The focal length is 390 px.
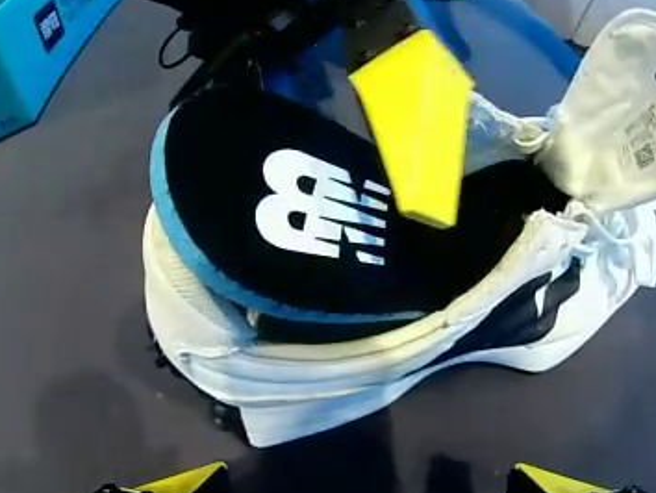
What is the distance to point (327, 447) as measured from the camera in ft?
0.553

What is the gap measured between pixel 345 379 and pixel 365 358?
0.050 ft

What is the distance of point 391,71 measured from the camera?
82mm

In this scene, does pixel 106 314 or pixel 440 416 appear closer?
pixel 440 416

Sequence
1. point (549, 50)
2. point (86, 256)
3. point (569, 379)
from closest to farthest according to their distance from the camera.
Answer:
point (569, 379)
point (86, 256)
point (549, 50)

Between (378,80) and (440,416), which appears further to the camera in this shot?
(440,416)

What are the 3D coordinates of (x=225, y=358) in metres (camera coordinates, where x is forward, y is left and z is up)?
(0.105, 0.030, -0.030)

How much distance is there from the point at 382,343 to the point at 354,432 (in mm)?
88

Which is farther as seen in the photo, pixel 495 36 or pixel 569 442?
pixel 495 36

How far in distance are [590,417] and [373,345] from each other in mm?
165

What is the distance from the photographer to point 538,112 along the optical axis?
0.319m

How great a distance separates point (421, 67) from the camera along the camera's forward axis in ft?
0.255

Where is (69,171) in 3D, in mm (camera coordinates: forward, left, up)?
(269, 212, 72)

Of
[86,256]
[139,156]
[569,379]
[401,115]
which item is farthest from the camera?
[139,156]

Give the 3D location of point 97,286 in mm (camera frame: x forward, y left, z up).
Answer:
(214, 145, -18)

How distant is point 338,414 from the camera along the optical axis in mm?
165

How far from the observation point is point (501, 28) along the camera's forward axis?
422 mm

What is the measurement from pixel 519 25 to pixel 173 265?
560 millimetres

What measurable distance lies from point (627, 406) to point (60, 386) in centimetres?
34.6

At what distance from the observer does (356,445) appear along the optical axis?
0.169 m

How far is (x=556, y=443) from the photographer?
0.166 meters

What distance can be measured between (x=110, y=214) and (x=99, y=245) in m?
0.025

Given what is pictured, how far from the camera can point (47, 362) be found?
7.36 inches
